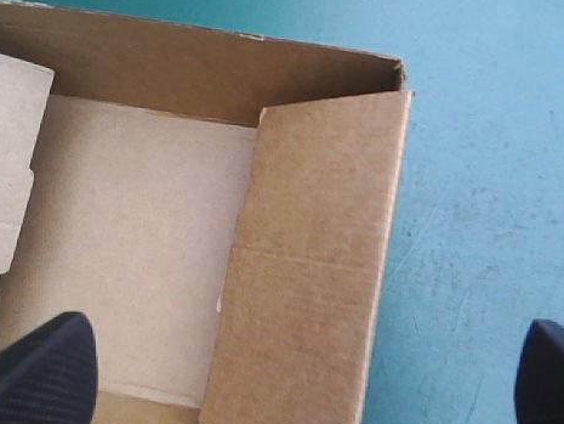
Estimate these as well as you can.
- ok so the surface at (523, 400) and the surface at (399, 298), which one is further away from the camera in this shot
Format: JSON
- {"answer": "surface at (399, 298)"}
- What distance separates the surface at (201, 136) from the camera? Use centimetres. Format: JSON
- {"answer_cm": 38.5}
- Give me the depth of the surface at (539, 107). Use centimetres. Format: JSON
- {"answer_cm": 37.0}
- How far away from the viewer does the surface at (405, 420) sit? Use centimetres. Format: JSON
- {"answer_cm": 34.6}
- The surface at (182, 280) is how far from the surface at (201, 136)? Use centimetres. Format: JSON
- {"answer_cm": 9.2}
